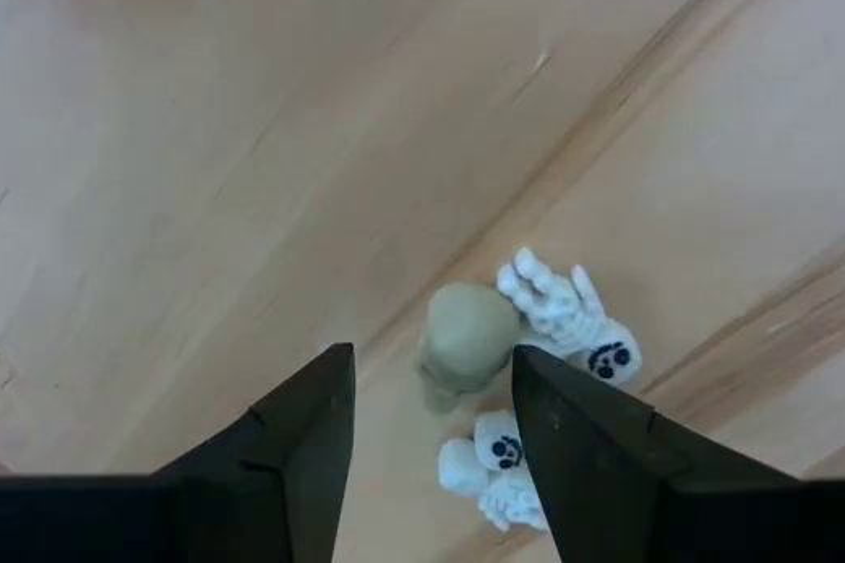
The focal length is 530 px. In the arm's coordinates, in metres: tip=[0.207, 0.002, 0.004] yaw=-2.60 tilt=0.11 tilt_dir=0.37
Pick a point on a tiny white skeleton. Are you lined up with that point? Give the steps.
Tiny white skeleton: at (557, 302)
Spot straight below the gripper: (436, 367)
Offset right in the picture ≈ 0.024 m
Offset up in the picture ≈ 0.013 m
Picture right, in the arm's axes = (cos(yaw), sin(yaw)) = (cos(-2.60), sin(-2.60)) = (-0.857, -0.516)
Picture up, in the arm's axes = (-sin(yaw), cos(yaw)) = (0.516, -0.857)
Move = offset right × picture right + offset up × picture up = 0.024 × (-0.857, -0.516) + 0.013 × (0.516, -0.857) = (-0.014, -0.024) m
Goal = tip + move = (0.207, 0.002) + (-0.014, -0.024) = (0.193, -0.022) m
Distance to move = √((-0.014)² + (-0.024)²) = 0.028 m
Lined up (within 0.02 m)? 0.028 ≥ 0.02, so no
